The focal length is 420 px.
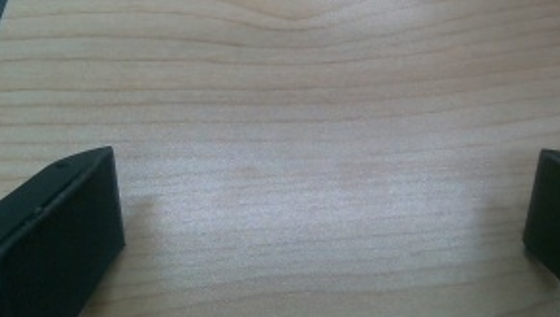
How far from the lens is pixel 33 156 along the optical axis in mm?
135

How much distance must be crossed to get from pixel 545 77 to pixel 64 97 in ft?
0.552

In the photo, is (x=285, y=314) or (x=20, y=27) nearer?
(x=285, y=314)

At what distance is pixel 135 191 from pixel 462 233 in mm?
99

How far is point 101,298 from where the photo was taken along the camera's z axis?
11.6cm

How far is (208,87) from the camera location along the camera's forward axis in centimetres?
14.5

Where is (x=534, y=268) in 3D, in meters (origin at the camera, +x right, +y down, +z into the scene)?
(0.071, 0.031, 0.117)

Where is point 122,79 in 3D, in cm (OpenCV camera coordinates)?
(-5.6, -2.8, 14.7)

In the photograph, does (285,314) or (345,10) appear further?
(345,10)

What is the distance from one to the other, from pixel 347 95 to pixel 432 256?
0.191 ft

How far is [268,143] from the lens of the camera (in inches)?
5.33

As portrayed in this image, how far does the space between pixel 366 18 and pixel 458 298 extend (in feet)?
0.335

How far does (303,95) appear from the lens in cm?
14.3

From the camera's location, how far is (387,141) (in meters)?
0.135

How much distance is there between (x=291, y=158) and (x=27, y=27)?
0.115m

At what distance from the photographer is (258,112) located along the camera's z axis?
0.460 ft

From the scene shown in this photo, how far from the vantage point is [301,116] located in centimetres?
13.9

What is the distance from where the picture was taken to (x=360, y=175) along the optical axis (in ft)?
0.426

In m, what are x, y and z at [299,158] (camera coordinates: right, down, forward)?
(0.006, 0.000, 0.133)

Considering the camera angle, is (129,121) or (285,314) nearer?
(285,314)
